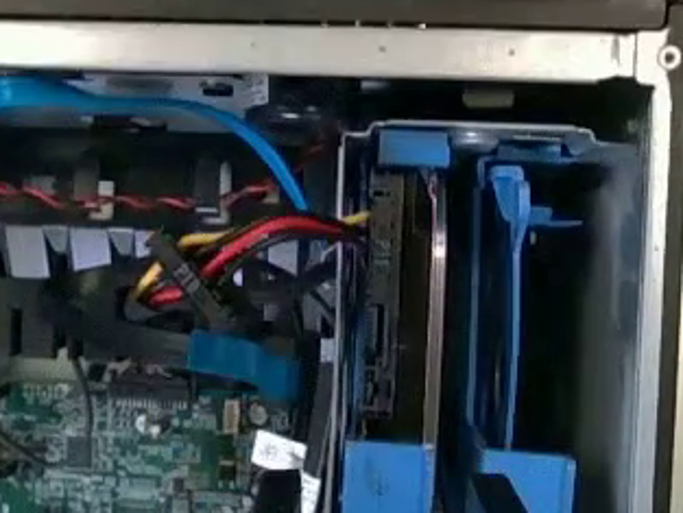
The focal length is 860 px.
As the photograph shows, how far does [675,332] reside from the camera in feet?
0.627

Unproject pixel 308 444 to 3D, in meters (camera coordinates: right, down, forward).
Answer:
(-0.011, 0.062, 0.281)

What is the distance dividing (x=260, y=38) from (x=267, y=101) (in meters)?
0.031

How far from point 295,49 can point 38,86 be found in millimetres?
63

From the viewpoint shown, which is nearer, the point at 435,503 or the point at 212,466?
the point at 435,503

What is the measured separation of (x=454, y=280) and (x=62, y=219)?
119 mm

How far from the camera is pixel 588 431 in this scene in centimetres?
24.1

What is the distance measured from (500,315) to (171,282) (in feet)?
0.354

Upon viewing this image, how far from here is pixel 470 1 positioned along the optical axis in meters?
0.188

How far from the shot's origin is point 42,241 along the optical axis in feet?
0.874

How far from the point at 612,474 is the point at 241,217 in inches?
4.98

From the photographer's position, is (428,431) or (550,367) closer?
(428,431)

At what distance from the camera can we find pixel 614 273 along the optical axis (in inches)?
9.03

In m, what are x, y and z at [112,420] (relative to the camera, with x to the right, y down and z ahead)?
(-0.094, 0.067, 0.348)

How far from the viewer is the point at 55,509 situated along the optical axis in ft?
1.145

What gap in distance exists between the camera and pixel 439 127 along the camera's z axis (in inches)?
8.03

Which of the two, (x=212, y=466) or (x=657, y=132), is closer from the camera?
(x=657, y=132)

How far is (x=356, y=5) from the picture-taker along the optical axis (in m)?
0.189

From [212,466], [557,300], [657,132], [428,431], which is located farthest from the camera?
[212,466]

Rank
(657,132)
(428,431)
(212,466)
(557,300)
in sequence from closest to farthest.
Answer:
(657,132) < (428,431) < (557,300) < (212,466)

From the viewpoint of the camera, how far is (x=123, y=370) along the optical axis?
1.136 ft

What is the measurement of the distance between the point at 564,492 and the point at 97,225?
0.500 feet

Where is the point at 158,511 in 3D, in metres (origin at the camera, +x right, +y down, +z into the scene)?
(-0.075, 0.104, 0.347)
